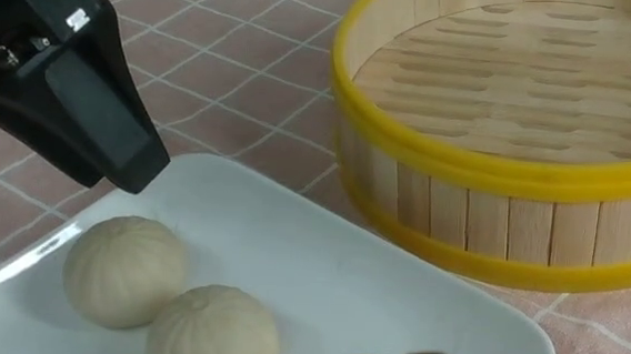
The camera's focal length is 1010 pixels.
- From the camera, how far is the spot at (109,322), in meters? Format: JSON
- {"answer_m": 0.438}
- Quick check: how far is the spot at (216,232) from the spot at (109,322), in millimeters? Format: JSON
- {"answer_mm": 76}
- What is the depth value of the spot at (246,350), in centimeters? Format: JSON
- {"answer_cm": 38.8}
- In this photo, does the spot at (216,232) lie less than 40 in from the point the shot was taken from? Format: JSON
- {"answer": true}
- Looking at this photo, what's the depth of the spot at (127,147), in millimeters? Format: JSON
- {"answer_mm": 394}
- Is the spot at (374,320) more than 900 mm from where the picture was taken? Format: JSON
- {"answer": false}
